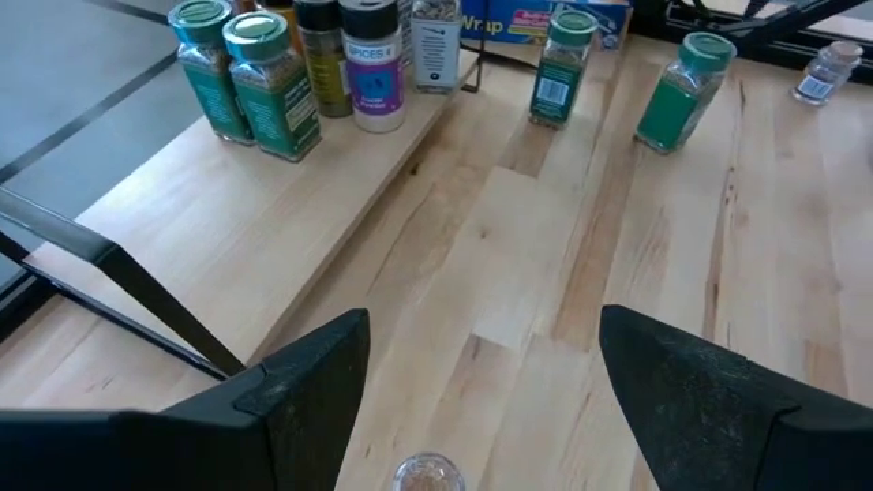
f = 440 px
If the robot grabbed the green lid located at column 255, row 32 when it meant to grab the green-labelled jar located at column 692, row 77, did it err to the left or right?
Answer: Left
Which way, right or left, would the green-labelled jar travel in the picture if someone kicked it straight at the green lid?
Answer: Left
